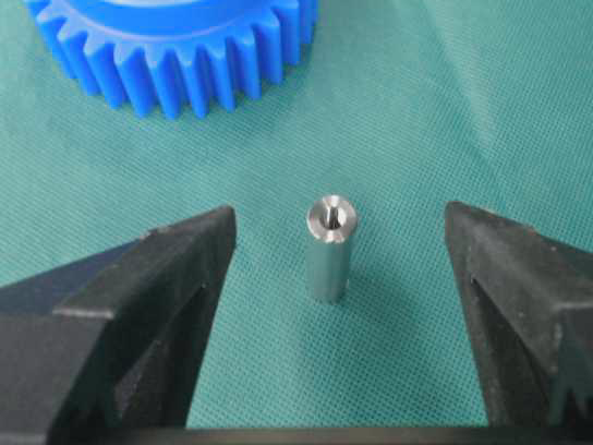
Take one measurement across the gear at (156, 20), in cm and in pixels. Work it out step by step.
Actual span ~ 7.0 cm
Edge pixels: (34, 20), (316, 20)
Apparent span = 316 - 34 = 282 px
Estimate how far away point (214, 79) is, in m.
0.175
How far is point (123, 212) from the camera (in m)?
0.173
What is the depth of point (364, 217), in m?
0.174
